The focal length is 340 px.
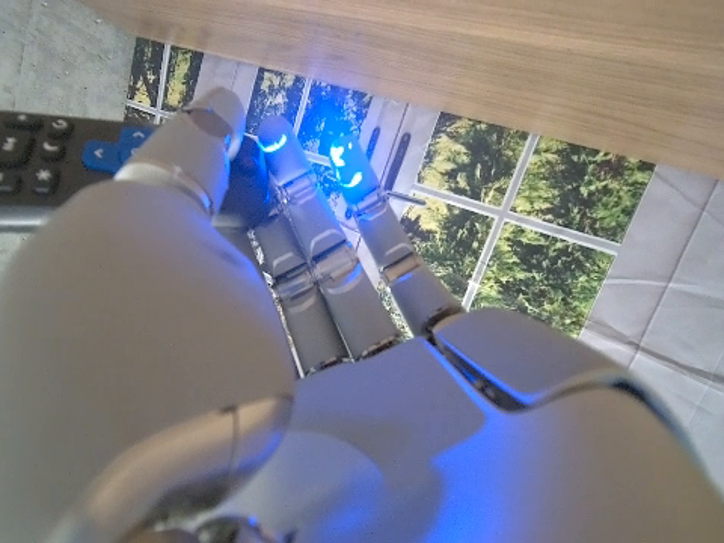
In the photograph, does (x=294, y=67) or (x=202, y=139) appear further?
(x=294, y=67)

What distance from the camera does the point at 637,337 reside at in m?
0.383

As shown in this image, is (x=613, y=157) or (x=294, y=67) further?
(x=294, y=67)

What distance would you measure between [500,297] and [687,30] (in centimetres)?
26.0

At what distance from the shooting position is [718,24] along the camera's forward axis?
0.679ft

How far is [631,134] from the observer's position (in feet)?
1.134

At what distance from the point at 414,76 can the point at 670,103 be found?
0.218 metres

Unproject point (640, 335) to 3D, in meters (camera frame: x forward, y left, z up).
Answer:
(0.382, -0.279, -0.061)

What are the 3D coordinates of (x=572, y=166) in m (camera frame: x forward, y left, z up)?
(0.409, -0.229, 0.106)

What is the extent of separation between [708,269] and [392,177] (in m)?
0.329

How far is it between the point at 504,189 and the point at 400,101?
17.5 cm

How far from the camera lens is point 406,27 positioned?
0.307m

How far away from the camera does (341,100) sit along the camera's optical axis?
51.0 centimetres

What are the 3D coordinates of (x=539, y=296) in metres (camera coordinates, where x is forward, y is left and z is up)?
(0.414, -0.198, -0.027)

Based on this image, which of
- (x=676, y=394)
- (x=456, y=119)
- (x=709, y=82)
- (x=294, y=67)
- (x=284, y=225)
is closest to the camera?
(x=284, y=225)

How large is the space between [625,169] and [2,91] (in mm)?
950

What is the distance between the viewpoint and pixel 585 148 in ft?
1.326

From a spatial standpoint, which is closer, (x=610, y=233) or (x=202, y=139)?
(x=202, y=139)

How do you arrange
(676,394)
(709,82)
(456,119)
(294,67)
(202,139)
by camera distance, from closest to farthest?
1. (202,139)
2. (709,82)
3. (676,394)
4. (456,119)
5. (294,67)

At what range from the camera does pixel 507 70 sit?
0.315 metres

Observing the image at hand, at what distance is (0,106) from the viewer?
1.773 ft

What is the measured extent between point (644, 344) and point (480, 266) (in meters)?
0.168

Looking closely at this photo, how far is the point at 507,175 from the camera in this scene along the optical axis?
0.430m
